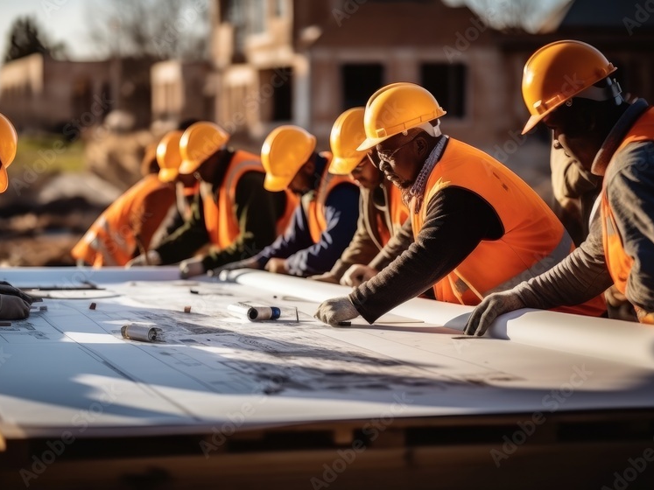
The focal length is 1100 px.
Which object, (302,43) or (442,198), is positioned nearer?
(442,198)

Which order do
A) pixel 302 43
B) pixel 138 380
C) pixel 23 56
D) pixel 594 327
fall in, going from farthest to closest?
1. pixel 23 56
2. pixel 302 43
3. pixel 594 327
4. pixel 138 380

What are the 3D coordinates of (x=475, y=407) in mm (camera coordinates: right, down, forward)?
(410, 448, 3040)

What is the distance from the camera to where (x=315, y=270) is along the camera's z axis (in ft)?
24.2

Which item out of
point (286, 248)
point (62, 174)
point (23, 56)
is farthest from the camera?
point (23, 56)

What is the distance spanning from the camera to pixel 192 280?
756 centimetres

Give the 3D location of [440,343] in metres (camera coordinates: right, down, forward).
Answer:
(0.44, 0.38, 4.26)

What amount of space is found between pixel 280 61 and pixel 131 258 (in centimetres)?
1978

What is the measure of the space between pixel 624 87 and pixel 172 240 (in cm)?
2270

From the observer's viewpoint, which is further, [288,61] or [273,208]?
[288,61]

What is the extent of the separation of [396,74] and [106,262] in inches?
760

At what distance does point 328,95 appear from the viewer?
2847cm

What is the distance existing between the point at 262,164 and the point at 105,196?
2765 cm

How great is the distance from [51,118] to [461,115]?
28200 mm

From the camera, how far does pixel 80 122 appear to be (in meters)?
50.7

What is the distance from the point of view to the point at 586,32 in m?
29.4

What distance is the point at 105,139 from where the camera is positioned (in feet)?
126

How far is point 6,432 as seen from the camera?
8.75ft

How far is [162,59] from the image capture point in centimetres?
4932

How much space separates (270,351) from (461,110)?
26.0 m

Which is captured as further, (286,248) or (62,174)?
(62,174)

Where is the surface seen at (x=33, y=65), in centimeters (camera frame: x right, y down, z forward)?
(-1396, -856, 5184)

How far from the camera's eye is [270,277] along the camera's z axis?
688cm
